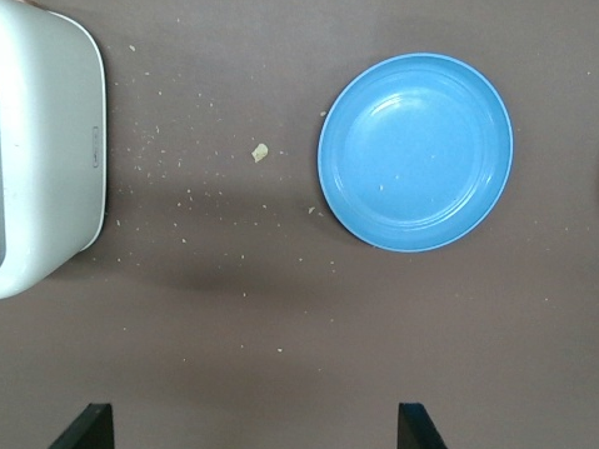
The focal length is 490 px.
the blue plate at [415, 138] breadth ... 19.8 centimeters
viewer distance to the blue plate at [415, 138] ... 49.5 centimeters
